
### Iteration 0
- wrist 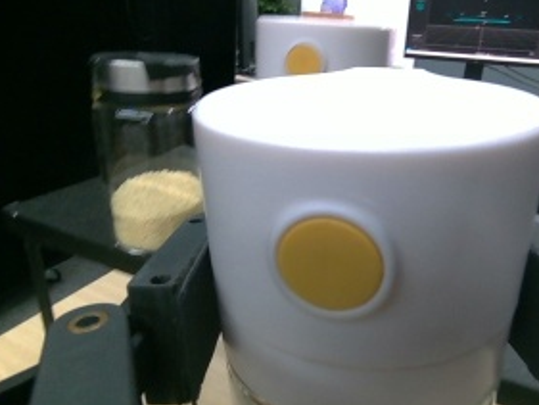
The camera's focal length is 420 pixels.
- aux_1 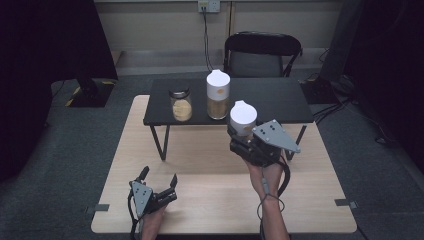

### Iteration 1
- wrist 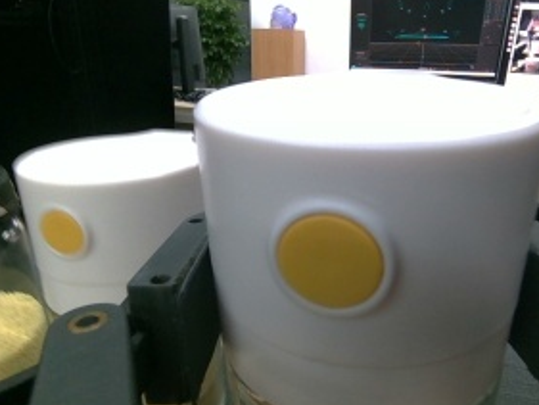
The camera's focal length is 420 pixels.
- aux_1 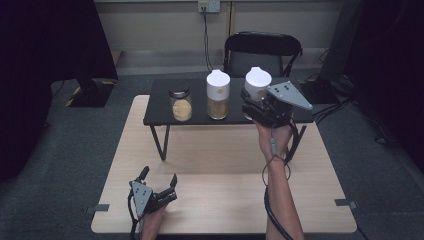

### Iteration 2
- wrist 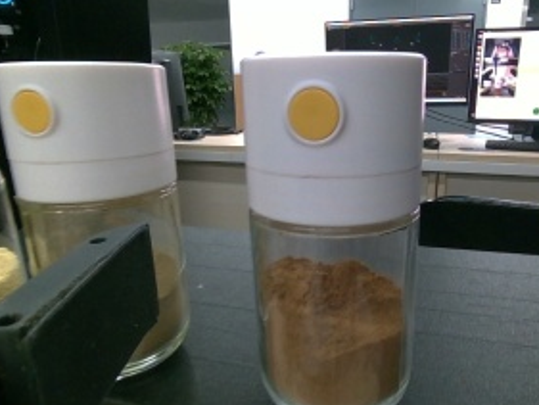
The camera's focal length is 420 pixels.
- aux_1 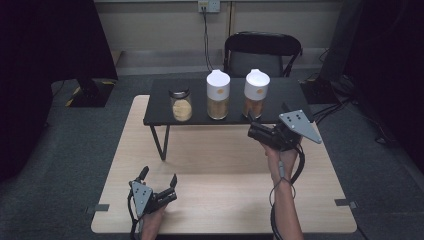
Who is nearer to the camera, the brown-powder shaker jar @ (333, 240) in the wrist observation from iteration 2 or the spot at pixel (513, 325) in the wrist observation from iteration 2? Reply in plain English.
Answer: Looks like the brown-powder shaker jar @ (333, 240) in the wrist observation from iteration 2.
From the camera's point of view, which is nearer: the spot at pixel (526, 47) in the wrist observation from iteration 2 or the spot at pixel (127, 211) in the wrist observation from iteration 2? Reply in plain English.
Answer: I'd say the spot at pixel (127, 211) in the wrist observation from iteration 2.
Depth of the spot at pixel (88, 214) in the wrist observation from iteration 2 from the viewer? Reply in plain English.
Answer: It's 16 cm away.
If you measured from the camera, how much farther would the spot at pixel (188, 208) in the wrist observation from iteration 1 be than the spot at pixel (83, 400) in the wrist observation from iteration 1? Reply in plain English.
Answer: Close to 8 cm.
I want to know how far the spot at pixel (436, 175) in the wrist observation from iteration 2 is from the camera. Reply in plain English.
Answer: Depth: 141 cm.
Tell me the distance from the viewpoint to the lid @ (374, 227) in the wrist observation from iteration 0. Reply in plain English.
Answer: It's 5 cm away.
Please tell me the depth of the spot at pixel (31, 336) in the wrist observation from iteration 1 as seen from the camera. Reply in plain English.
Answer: 22 cm from the camera.
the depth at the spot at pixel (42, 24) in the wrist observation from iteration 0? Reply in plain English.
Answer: It's 130 cm away.
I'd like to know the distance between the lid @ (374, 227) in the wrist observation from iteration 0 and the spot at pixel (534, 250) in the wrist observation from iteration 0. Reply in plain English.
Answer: Approximately 4 cm.
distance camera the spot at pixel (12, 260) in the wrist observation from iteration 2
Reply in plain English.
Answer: About 23 cm from the camera.
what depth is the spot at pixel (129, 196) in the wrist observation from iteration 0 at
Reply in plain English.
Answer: It's 24 cm away.
